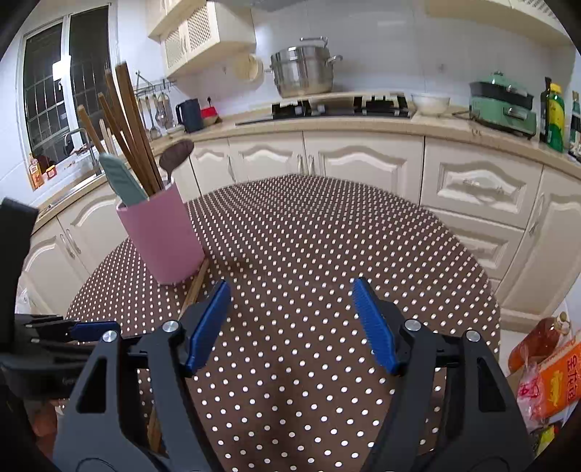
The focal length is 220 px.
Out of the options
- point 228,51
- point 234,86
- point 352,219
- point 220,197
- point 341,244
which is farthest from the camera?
point 234,86

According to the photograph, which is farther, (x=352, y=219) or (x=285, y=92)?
(x=285, y=92)

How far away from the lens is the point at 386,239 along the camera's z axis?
246 millimetres

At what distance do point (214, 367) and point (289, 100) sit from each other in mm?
915

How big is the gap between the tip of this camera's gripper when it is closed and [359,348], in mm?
78

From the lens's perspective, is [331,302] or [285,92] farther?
[285,92]

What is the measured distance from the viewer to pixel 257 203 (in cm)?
38.1

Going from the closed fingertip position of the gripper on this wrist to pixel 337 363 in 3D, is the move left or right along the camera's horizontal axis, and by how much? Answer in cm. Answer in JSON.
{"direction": "right", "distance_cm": 3.2}

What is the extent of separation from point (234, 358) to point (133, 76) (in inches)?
75.94

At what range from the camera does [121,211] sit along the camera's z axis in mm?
186

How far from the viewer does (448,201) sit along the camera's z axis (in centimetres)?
54.3

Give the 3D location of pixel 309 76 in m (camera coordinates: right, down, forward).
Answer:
(0.075, -0.627, 0.797)

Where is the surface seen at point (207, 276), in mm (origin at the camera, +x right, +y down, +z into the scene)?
(-97, 60, 241)

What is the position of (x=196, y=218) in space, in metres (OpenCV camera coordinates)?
(-0.168, -0.010, 0.371)

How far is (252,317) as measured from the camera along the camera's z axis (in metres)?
0.186

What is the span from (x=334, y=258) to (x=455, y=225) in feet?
1.868

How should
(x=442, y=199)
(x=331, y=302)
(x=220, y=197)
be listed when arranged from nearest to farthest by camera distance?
(x=331, y=302)
(x=220, y=197)
(x=442, y=199)

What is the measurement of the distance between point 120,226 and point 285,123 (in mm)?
949

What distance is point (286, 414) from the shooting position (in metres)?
0.109

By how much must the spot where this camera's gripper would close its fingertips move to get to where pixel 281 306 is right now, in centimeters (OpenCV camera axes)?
(-1.1, 3.8, 6.5)

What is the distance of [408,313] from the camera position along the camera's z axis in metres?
0.160

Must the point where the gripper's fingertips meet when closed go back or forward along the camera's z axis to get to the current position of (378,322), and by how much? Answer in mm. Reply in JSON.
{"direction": "back", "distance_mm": 52}

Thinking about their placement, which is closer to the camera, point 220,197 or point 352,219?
point 352,219

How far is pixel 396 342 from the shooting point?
2.57 inches

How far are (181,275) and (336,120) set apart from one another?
602 millimetres

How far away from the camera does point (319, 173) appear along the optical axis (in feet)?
2.515

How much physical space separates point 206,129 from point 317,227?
1.288 meters
